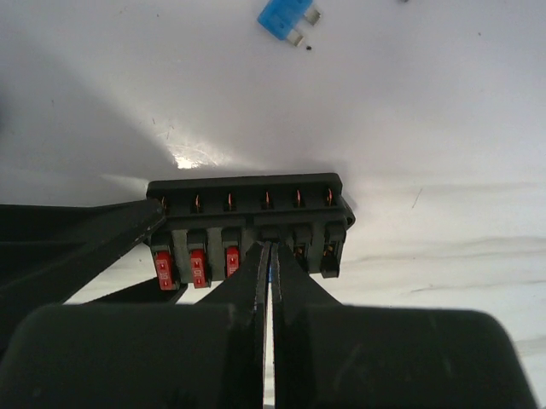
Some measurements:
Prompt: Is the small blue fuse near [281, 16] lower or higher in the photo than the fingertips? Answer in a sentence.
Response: In the photo, the small blue fuse near [281, 16] appears higher than the fingertips.

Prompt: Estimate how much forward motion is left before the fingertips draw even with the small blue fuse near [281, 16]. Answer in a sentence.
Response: The approach-axis offset between the TCP and the small blue fuse near [281, 16] is 0.051 meters.

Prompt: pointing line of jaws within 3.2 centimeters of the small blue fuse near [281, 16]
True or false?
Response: false

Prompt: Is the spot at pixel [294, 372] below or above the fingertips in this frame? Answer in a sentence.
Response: In the frame, the spot at pixel [294, 372] is below the fingertips.

